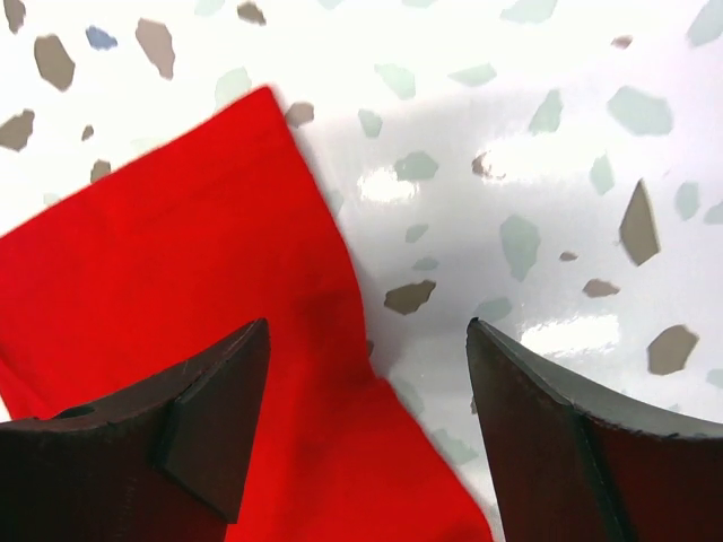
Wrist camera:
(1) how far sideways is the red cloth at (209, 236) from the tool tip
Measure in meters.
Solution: Left by 0.058 m.
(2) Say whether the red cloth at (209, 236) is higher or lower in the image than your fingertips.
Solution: Higher.
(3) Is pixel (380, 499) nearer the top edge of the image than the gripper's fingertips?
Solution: No.
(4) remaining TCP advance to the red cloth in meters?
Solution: 0.035 m.
